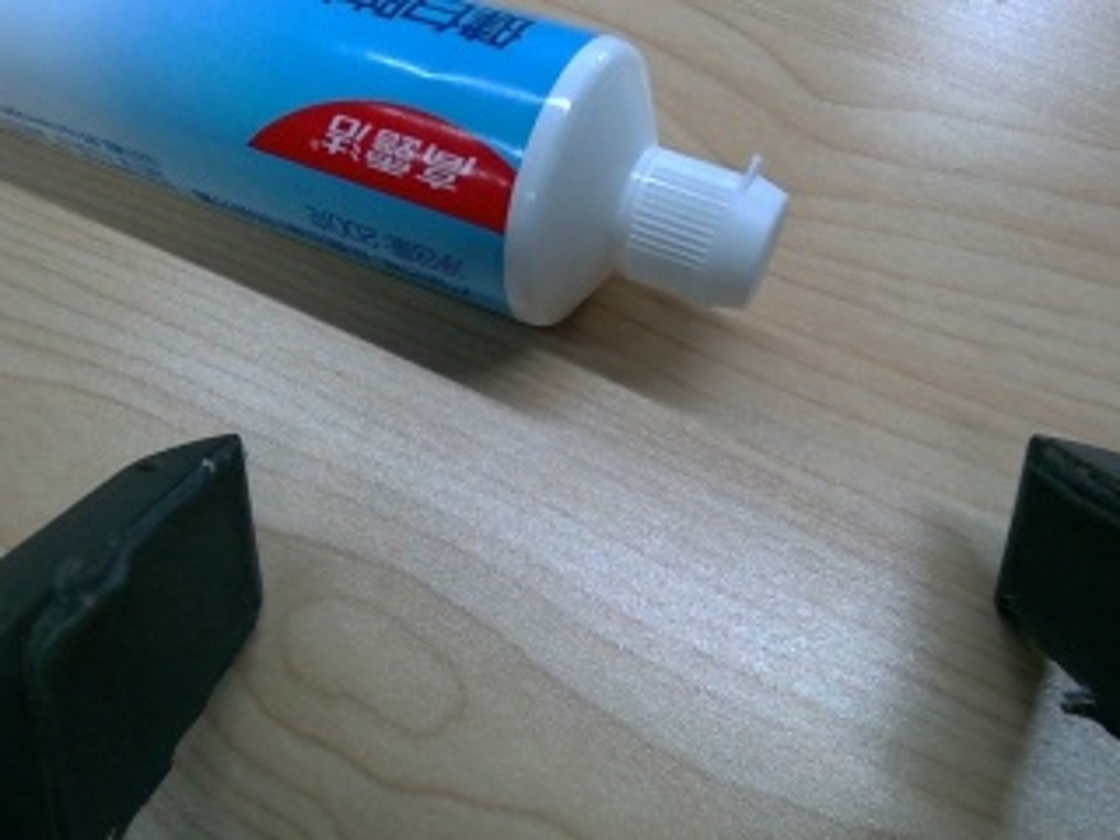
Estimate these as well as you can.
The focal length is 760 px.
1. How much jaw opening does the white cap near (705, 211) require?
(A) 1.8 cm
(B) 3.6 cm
(A) 1.8 cm
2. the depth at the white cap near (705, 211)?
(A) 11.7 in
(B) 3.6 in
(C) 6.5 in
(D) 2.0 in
(B) 3.6 in
